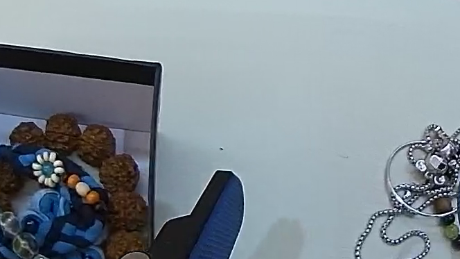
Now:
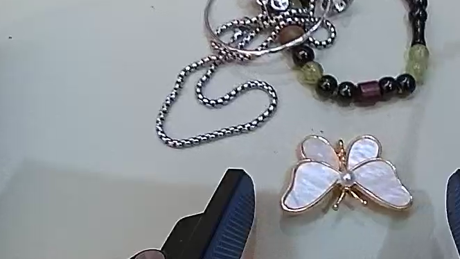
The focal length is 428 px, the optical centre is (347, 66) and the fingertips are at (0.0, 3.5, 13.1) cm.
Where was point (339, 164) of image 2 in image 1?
out of view
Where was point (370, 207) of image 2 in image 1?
out of view
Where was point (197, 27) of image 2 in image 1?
[381, 183]
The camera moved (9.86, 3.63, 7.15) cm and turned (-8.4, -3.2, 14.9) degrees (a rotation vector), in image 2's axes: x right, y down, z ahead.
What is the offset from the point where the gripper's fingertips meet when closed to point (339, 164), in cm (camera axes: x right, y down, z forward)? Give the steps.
In image 1: out of view, so can't triangulate
Depth by eye ≈ 13.6 cm
Right of the camera = (x - centre x) * depth / focal length = (339 - 347) * 13.6 / 428 = -0.3 cm
Down from the camera = (y - centre y) * depth / focal length = (164 - 66) * 13.6 / 428 = 3.1 cm
From the fingertips = (right, down, depth) - fingertips = (-0.3, 3.1, 13.6) - (0.0, 3.5, 13.1) = (-0.3, -0.4, 0.5) cm
Between the fingers? maybe
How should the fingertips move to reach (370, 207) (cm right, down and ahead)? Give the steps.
In image 1: out of view, so can't triangulate
Depth by eye ≈ 13.2 cm
Right of the camera ≈ 0.8 cm
Down from the camera ≈ 4.5 cm
From the fingertips = (right, down, depth) - fingertips = (0.8, 4.5, 13.2) - (0.0, 3.5, 13.1) = (0.8, 1.0, 0.1) cm
Between the fingers? maybe
